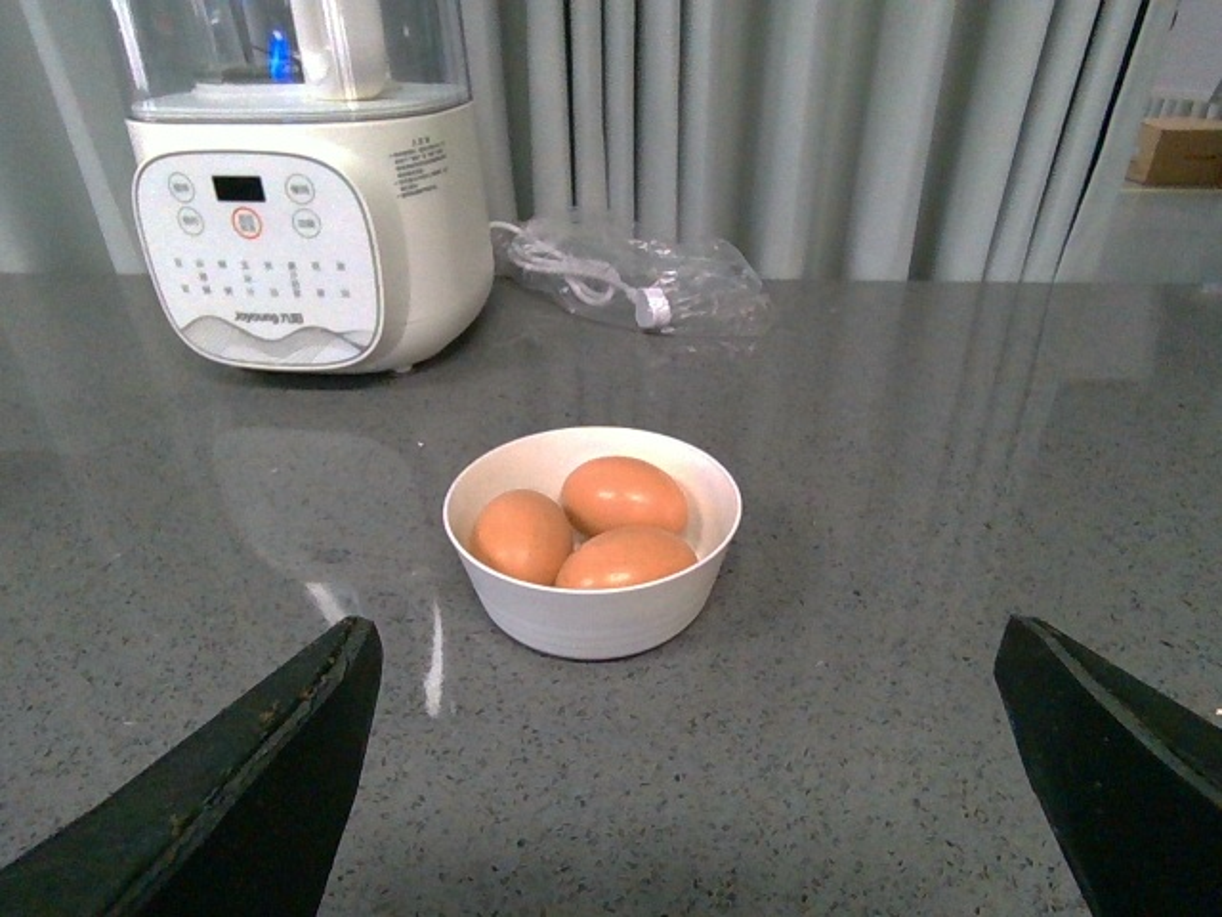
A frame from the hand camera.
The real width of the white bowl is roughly 10.9 centimetres.
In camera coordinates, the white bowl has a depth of 27.2 centimetres.
